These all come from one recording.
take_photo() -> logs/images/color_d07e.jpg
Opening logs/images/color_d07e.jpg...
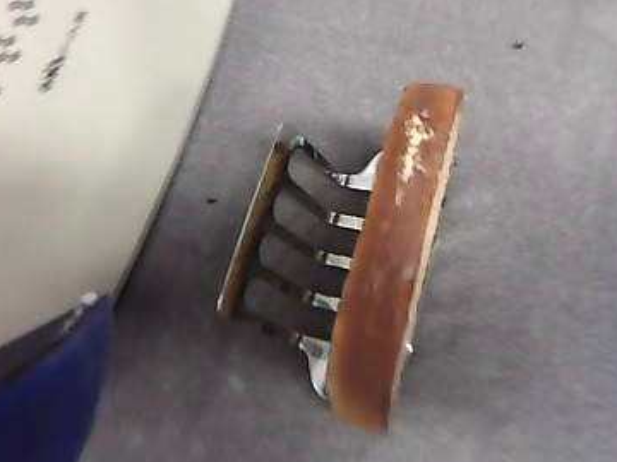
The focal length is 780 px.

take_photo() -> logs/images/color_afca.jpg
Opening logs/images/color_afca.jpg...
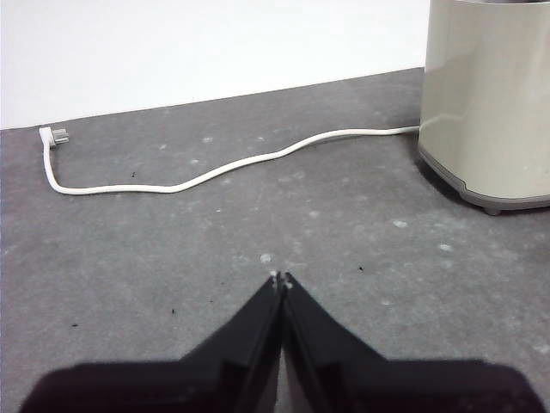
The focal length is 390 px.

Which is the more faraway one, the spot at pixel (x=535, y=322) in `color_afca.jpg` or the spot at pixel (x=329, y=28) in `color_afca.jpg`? The spot at pixel (x=329, y=28) in `color_afca.jpg`, by depth.
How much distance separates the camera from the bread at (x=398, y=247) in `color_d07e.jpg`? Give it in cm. The bread at (x=398, y=247) in `color_d07e.jpg` sits about 20.7 cm away.
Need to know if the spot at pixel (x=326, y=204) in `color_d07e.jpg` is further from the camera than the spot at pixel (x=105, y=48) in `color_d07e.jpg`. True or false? True
